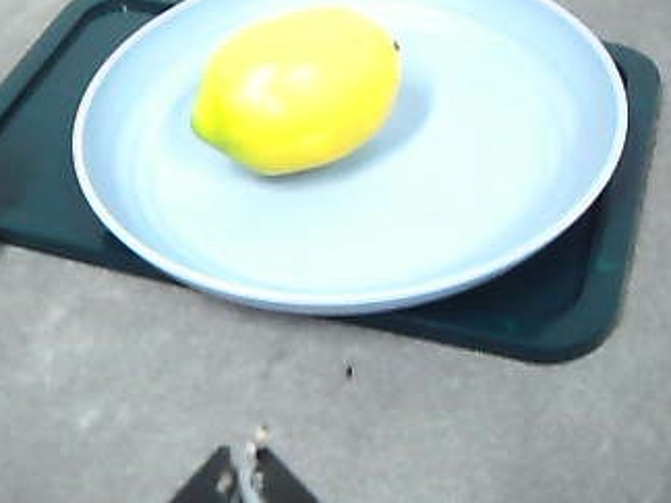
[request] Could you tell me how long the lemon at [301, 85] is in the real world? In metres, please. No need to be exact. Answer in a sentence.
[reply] Along its longest axis, the lemon at [301, 85] measures 0.08 meters.
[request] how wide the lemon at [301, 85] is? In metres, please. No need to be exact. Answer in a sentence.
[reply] Side to side, the width of the lemon at [301, 85] is about 0.05 meters.
